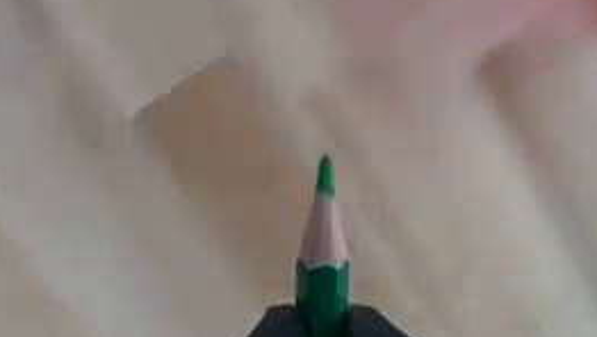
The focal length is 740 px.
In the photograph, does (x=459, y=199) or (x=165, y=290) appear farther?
(x=459, y=199)

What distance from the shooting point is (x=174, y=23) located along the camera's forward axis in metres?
0.202

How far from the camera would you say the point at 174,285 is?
21.2cm

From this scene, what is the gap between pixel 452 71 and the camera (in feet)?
0.741

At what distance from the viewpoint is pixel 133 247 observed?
207 millimetres

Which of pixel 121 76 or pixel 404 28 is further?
pixel 404 28

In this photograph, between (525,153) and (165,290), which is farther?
(525,153)

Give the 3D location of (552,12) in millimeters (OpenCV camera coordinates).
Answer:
(77, -47, 232)

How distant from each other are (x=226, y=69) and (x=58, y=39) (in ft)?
0.150

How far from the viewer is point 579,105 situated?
24.0cm

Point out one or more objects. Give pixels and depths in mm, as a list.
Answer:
- green pencil [320, 247]: 103 mm

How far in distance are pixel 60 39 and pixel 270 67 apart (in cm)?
5.7

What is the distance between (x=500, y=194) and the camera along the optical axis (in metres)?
0.236

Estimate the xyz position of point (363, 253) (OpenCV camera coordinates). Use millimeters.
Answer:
(19, 26, 226)

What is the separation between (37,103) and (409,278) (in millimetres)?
122

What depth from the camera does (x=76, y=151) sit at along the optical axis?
19.9 centimetres

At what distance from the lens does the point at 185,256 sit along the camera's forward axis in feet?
0.694

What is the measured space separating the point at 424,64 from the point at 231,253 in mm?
80
